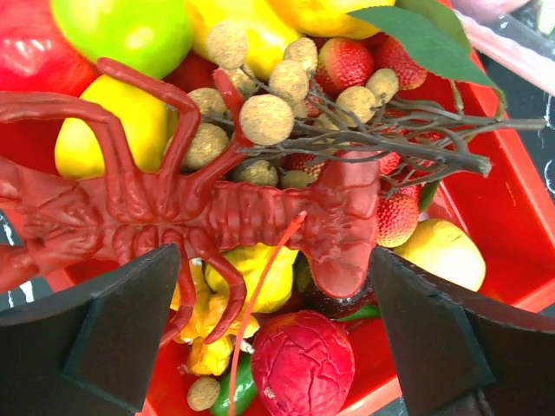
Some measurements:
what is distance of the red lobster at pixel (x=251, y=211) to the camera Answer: 18.3 cm
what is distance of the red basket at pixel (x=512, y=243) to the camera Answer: 24.3 cm
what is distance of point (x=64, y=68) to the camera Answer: 19.8 cm
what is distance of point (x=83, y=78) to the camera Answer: 20.6 cm
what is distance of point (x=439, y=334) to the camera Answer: 8.6 cm
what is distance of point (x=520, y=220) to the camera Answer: 22.6 cm
